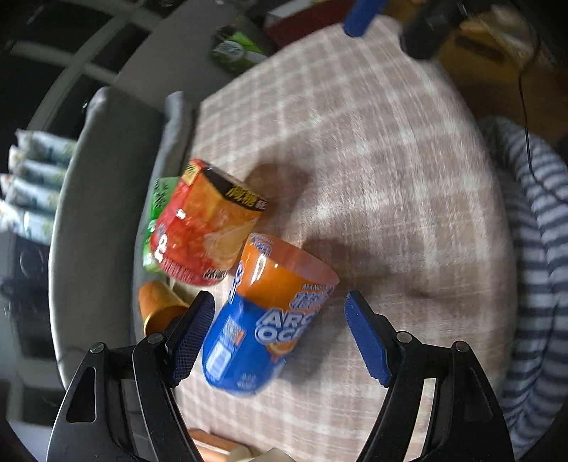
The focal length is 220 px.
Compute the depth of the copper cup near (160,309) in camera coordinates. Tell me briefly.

I'd say 20.5 cm.

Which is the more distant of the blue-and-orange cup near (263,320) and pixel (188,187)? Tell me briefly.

The farther one is pixel (188,187).

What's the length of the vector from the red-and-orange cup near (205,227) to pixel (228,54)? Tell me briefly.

That's roughly 60.7 cm.

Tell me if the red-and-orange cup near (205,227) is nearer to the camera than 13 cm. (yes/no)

No.

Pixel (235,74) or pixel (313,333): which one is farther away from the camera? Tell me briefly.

Looks like pixel (235,74).

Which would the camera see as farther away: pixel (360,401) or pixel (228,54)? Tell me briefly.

Pixel (228,54) is farther.

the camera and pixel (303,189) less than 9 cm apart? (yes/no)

No.

